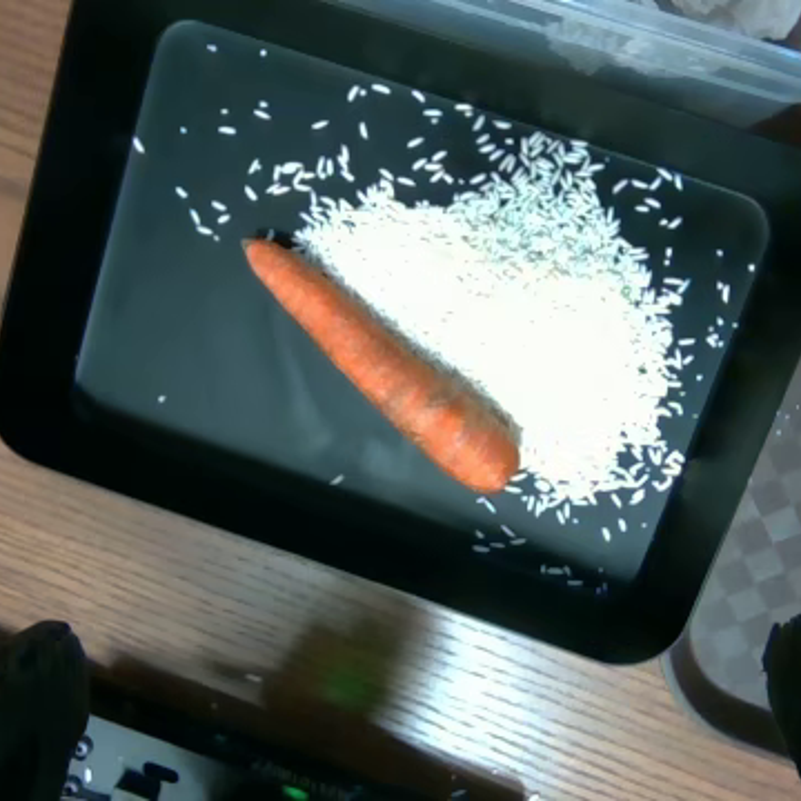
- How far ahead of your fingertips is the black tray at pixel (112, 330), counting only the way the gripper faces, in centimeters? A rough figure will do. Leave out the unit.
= 21
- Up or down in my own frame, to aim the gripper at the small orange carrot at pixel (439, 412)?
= down
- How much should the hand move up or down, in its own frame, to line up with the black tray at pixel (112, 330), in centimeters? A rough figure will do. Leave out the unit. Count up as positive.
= -3
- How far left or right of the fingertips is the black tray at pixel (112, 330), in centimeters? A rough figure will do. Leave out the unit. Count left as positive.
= 13
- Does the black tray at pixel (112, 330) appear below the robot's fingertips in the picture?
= no
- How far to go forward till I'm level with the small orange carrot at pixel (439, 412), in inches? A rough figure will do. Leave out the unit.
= 7
